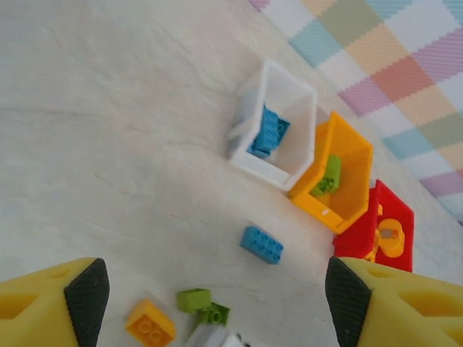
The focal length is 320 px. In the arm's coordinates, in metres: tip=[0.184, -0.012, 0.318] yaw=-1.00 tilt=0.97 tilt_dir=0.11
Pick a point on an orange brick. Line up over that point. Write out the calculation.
Orange brick: pixel (151, 325)
Where the gripper would land: (57, 279)
Gap right in the image ≈ 0.098 m
Gap up in the image ≈ -0.047 m
Image right, in the arm's axes = (cos(yaw), sin(yaw)) = (cos(-1.00), sin(-1.00)) = (0.540, -0.841)
Image up, in the arm's axes = (-sin(yaw), cos(yaw)) = (0.841, 0.540)
Move = gap right · image right + gap up · image up = 0.098 · (0.540, -0.841) + (-0.047) · (0.841, 0.540) = (0.013, -0.108) m
New position = tip + move = (0.184, -0.012) + (0.013, -0.108) = (0.197, -0.120) m
Length of the move = √(0.013² + (-0.108)²) = 0.109 m
Lined up already (within 0.02 m)? 0.109 ≥ 0.02, so no
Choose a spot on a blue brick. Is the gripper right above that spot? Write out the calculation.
Blue brick: pixel (261, 244)
Where the gripper would land: (57, 279)
Gap right in the image ≈ 0.262 m
Gap up in the image ≈ 0.048 m
Image right, in the arm's axes = (cos(yaw), sin(yaw)) = (cos(-1.00), sin(-1.00)) = (0.540, -0.841)
Image up, in the arm's axes = (-sin(yaw), cos(yaw)) = (0.841, 0.540)
Move = gap right · image right + gap up · image up = 0.262 · (0.540, -0.841) + 0.048 · (0.841, 0.540) = (0.182, -0.194) m
New position = tip + move = (0.184, -0.012) + (0.182, -0.194) = (0.366, -0.206) m
Length of the move = √(0.182² + (-0.194)²) = 0.266 m
Lined up (within 0.02 m)? 0.266 ≥ 0.02, so no
